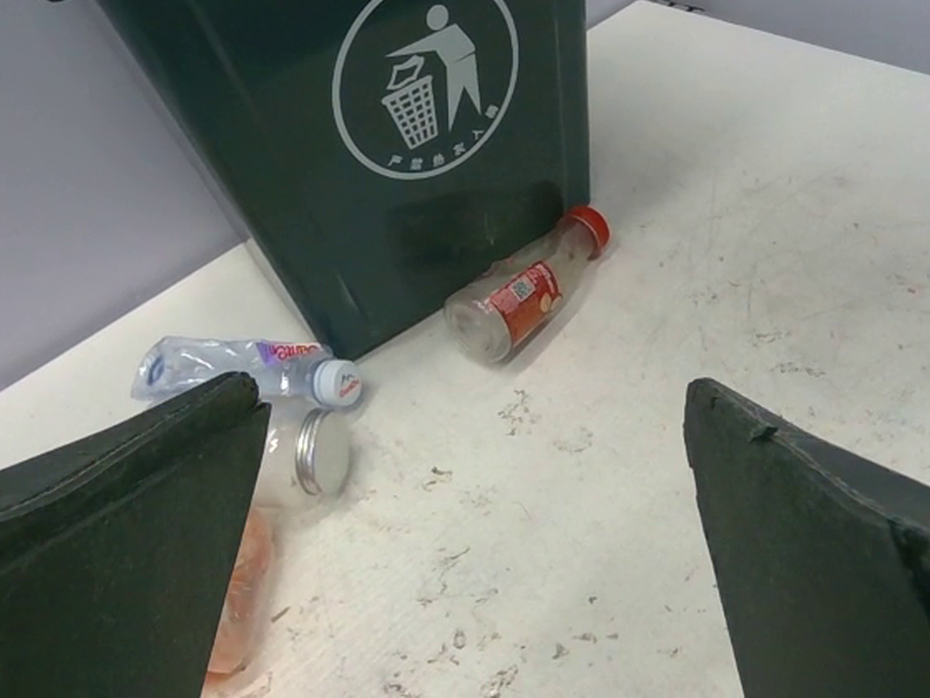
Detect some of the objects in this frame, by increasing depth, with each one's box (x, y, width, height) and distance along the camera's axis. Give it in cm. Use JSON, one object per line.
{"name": "clear jar with white lid", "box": [254, 402, 96, 107], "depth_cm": 43.2}
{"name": "plastic bottle with red cap", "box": [445, 206, 164, 156], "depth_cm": 48.4}
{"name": "clear bottle with white cap", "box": [131, 337, 231, 72], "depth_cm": 54.6}

